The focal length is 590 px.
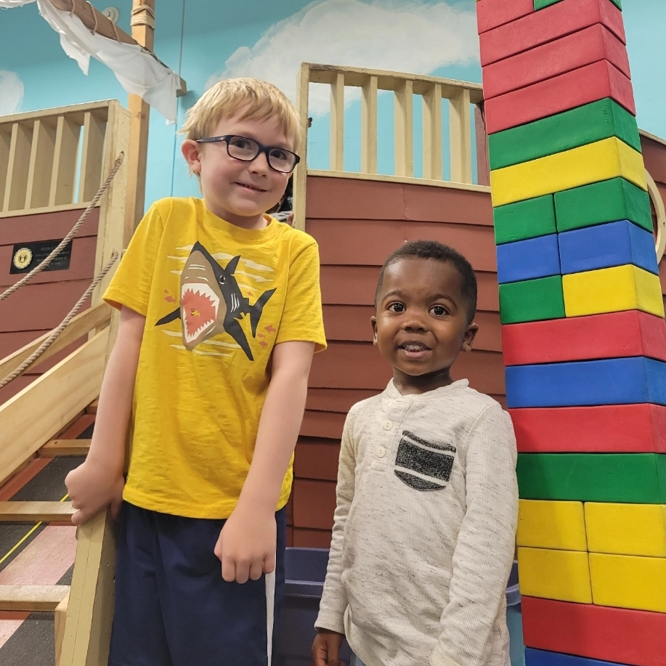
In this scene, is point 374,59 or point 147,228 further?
point 374,59

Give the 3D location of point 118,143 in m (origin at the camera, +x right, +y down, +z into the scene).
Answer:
(-1.00, -0.88, 2.71)

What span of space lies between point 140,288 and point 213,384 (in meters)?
0.19

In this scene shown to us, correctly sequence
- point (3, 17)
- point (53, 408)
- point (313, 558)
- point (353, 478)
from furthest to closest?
point (3, 17) > point (53, 408) > point (313, 558) > point (353, 478)

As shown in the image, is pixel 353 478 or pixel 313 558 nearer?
pixel 353 478

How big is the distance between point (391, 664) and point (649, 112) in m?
2.96

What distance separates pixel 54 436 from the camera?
2.31m

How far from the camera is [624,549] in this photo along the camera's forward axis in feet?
2.75

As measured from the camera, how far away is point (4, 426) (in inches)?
77.4

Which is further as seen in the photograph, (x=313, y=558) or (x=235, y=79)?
(x=313, y=558)

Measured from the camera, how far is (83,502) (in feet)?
2.85

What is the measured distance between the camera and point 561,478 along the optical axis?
91 cm

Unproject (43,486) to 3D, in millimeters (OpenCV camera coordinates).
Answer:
(-999, 527, 2055)

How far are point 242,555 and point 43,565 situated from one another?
117 cm

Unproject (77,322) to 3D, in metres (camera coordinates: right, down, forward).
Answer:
(-1.02, -0.04, 2.35)

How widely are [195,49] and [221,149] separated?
148 inches

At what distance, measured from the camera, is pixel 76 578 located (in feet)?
2.91

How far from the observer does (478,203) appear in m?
2.12

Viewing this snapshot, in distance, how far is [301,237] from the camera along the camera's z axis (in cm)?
103

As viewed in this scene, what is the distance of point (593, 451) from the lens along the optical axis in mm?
882

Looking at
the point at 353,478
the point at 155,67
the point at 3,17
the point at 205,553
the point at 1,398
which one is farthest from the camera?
the point at 3,17

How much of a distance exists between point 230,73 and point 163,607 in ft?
12.7

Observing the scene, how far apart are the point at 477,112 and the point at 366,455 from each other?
2.03 metres
